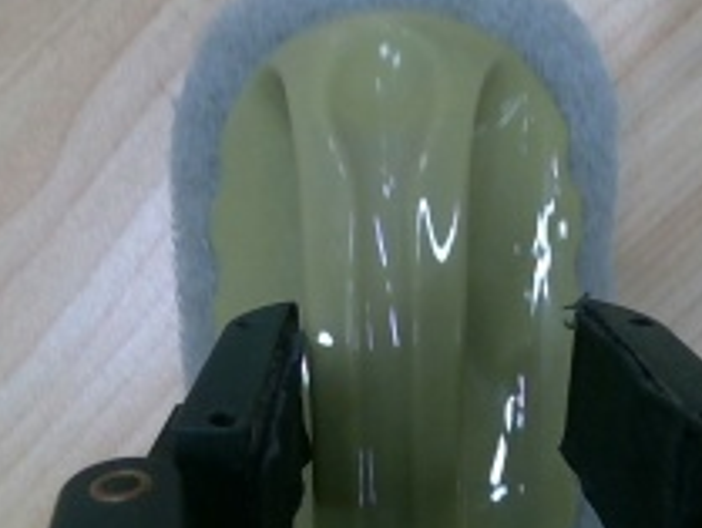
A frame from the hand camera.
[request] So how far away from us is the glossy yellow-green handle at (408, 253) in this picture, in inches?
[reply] 3.7 in
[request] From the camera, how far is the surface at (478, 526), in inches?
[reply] 4.2 in
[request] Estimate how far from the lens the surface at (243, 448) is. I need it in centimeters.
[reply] 7.2 cm
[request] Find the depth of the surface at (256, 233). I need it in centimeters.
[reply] 12.4 cm
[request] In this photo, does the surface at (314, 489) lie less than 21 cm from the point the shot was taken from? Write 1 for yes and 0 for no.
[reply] 1
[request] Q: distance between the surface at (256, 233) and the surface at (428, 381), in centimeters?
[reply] 4.4 cm
